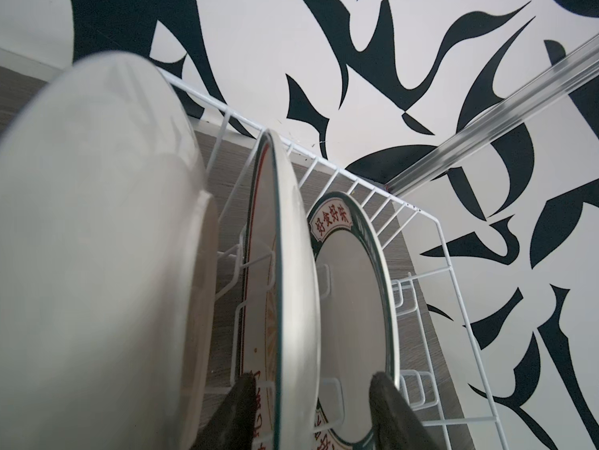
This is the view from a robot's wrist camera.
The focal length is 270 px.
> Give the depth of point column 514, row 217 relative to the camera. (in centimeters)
42.6
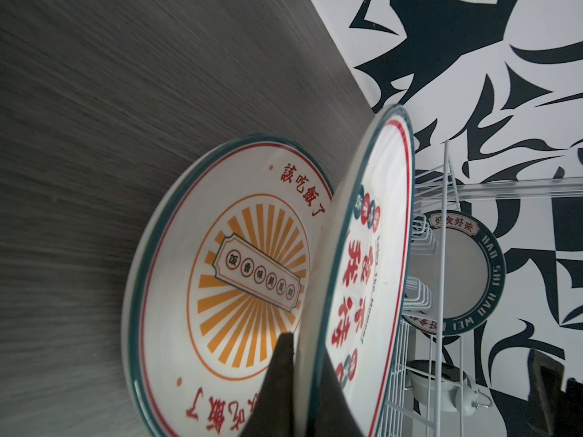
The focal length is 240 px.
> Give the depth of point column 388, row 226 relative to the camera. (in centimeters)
18.0
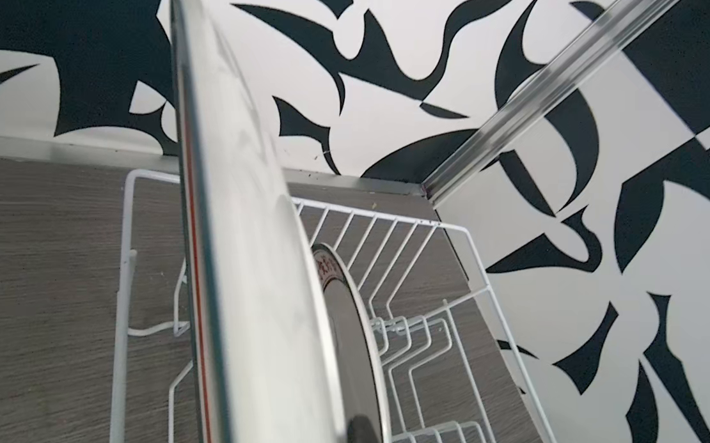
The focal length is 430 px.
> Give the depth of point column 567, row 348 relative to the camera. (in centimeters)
59.4
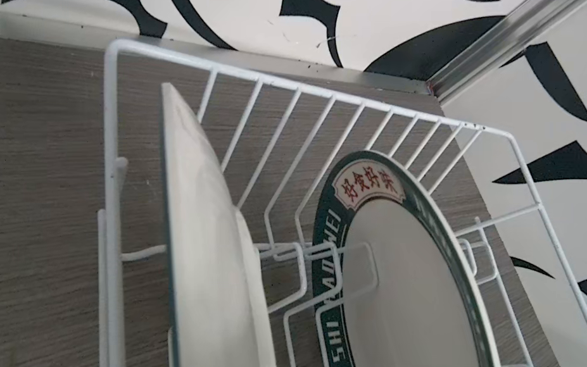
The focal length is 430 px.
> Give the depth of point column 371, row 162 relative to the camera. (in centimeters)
22.6
